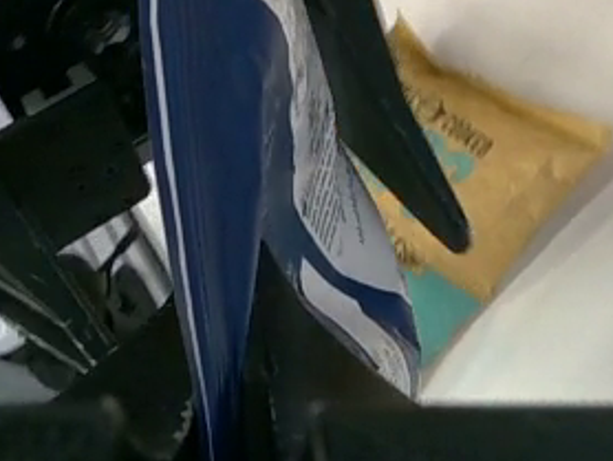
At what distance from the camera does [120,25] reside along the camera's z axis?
23.8 cm

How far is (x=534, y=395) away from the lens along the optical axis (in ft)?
1.745

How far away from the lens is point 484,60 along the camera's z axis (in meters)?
0.647

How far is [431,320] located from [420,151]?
33.0cm

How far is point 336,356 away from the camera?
9.4 cm

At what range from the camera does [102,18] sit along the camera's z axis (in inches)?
9.19

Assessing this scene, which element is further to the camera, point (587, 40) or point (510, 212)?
point (587, 40)

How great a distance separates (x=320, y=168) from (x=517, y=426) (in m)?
0.124

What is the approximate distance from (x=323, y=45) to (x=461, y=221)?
61 millimetres

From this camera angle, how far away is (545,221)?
0.538m

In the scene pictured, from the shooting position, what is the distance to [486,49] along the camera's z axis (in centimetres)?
64.9

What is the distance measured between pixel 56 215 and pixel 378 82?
0.102 meters

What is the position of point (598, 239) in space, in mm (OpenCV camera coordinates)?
(178, 4, 545)

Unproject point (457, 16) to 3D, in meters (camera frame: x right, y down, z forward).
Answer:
(0.119, -0.169, 0.678)

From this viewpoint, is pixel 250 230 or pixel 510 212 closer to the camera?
pixel 250 230

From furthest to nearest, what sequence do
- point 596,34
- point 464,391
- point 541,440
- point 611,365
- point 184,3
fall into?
point 596,34 > point 464,391 > point 611,365 > point 184,3 > point 541,440

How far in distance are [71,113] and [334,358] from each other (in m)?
0.162

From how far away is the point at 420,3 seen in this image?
0.708 m

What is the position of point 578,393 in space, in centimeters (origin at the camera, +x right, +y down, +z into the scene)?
(15.5, 9.2, 51.6)

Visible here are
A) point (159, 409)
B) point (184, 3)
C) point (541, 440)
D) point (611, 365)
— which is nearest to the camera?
point (541, 440)

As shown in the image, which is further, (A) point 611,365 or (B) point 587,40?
(B) point 587,40

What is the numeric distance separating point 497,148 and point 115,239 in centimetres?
36.3

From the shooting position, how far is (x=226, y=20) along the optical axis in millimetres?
110
